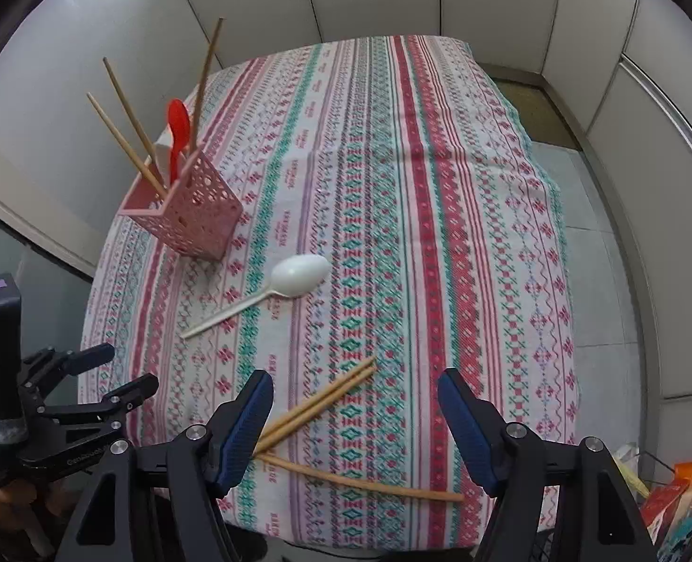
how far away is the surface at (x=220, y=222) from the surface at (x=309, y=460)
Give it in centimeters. 23.6
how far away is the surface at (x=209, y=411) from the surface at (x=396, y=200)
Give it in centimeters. 26.8
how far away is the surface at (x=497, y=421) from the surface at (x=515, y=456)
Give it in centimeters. 1.7
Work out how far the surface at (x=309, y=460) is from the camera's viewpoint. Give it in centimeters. 20.1
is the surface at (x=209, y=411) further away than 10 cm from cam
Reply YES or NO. YES
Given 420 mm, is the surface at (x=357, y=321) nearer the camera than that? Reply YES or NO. YES
